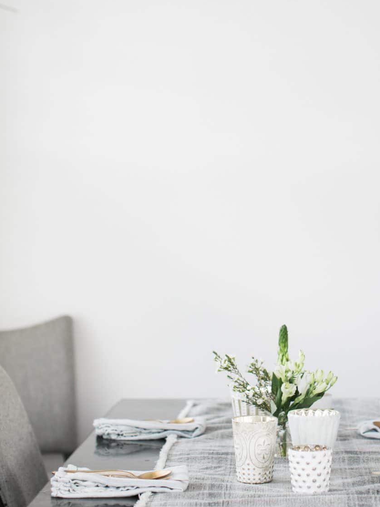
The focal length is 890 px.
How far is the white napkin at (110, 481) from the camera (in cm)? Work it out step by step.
Edge pixels: (49, 482), (188, 482)
Physical size ~ 22.5 cm
Size in pixels = 188 - 49 = 139 px
Distance = focal length * physical size / size in pixels = 890 * 22.5 / 139 = 144.1 cm
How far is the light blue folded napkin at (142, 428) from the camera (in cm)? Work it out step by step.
Edge pixels: (97, 437), (205, 416)
Physical size ~ 23.4 cm
Size in pixels = sqrt((205 - 97)**2 + (437 - 416)**2) = 110 px
Distance = focal length * physical size / size in pixels = 890 * 23.4 / 110 = 189.3 cm
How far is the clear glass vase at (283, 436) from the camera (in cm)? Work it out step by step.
Edge pixels: (283, 422), (284, 458)
Physical size ~ 6.9 cm
Size in pixels = sqrt((284 - 283)**2 + (458 - 422)**2) = 36 px
Distance = focal length * physical size / size in pixels = 890 * 6.9 / 36 = 170.6 cm
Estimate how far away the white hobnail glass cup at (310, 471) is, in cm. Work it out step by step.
Edge pixels: (310, 449), (310, 495)
Physical size ~ 7.3 cm
Size in pixels = 495 - 449 = 46 px
Distance = focal length * physical size / size in pixels = 890 * 7.3 / 46 = 141.2 cm
